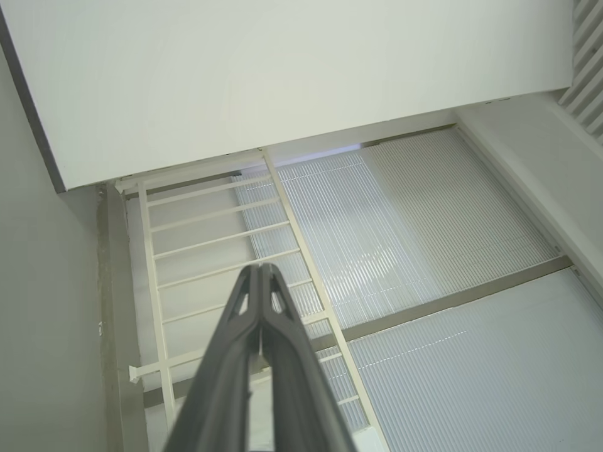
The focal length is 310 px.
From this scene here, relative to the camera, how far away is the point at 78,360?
91.8 centimetres

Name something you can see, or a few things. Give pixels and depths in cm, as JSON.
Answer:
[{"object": "white railing", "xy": [193, 239], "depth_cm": 129.9}]

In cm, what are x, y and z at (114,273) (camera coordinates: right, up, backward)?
(-74.7, -19.1, -114.3)

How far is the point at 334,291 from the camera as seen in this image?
1.315m

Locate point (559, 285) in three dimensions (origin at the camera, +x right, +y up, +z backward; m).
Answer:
(1.103, -0.257, -1.398)

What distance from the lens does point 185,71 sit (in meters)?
1.008

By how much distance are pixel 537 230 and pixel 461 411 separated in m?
0.908

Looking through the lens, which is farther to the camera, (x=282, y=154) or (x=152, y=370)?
(x=282, y=154)

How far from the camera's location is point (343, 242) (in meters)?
1.424

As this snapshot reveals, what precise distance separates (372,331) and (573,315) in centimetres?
84.9

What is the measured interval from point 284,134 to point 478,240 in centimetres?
100.4

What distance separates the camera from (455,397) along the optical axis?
46.21 inches

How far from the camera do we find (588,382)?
123.4cm

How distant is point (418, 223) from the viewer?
1.494 m

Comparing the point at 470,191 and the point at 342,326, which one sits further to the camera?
the point at 470,191

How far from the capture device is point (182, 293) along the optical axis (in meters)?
1.189

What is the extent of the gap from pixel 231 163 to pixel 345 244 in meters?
0.676

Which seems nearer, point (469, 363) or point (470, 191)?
point (469, 363)
